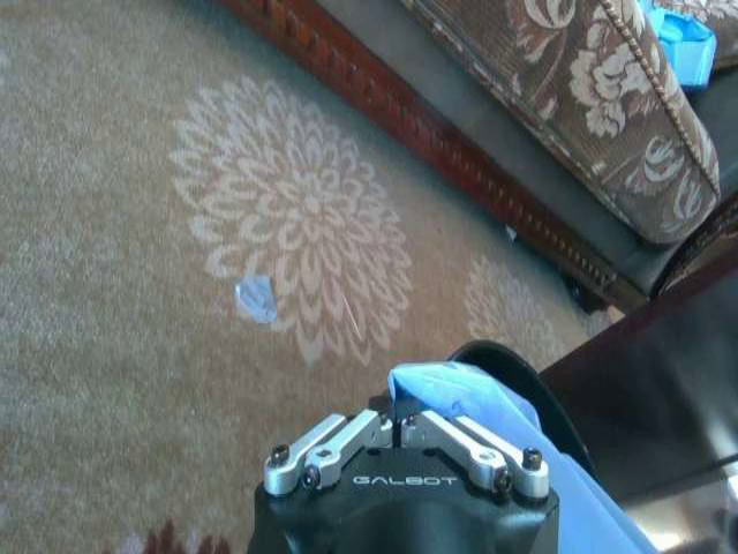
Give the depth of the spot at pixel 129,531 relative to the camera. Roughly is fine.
32 cm
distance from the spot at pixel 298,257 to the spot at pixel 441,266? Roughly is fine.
36 cm
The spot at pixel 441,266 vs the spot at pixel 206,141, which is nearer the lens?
The spot at pixel 206,141
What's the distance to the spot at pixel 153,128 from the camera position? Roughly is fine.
50 cm
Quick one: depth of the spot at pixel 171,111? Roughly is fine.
53 cm
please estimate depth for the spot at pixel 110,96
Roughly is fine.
48 cm
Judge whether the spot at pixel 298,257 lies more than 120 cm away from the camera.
No
